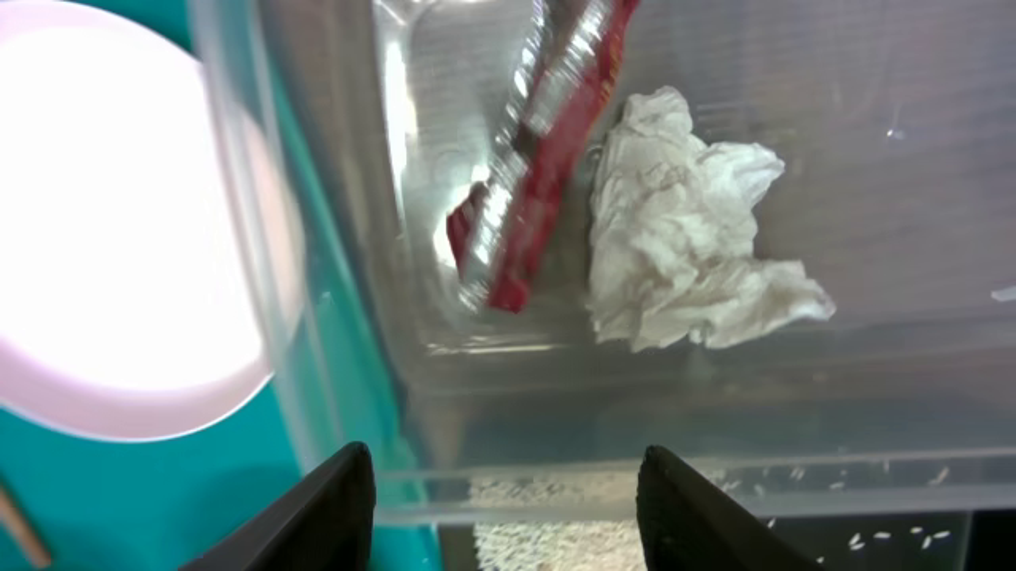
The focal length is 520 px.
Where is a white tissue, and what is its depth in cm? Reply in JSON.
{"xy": [683, 286], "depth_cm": 18.6}
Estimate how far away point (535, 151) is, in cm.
16.8
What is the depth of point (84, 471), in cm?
26.7
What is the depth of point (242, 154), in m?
0.20
